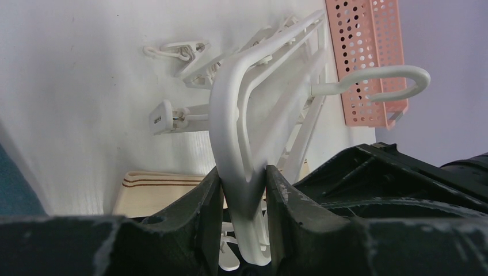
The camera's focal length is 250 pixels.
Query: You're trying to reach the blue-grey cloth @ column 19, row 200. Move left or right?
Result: left
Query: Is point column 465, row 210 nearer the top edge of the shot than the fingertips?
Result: no
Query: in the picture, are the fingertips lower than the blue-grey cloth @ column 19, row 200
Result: no
